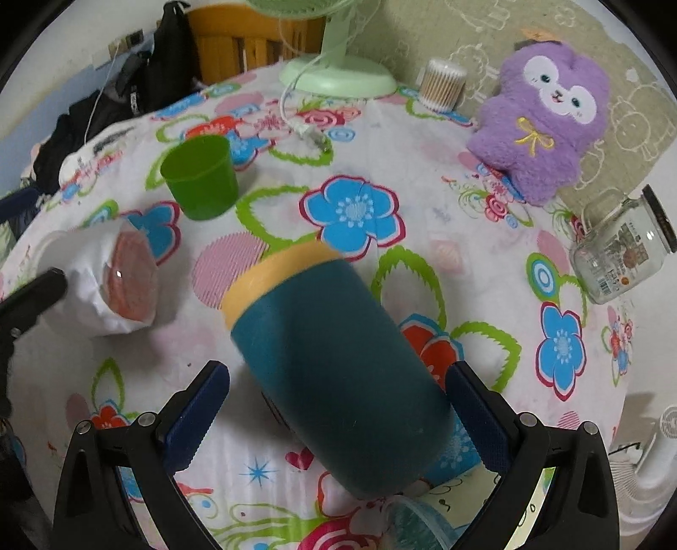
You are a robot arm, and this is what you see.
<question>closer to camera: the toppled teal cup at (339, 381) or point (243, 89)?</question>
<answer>the toppled teal cup at (339, 381)</answer>
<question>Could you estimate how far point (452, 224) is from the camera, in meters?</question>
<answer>0.195 m</answer>
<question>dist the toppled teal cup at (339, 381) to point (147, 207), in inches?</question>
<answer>8.3 in</answer>
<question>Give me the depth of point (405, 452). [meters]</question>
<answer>0.082 m</answer>
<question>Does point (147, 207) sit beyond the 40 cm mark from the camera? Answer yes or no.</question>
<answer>no</answer>
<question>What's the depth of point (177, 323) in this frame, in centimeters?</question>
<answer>14.1 cm</answer>
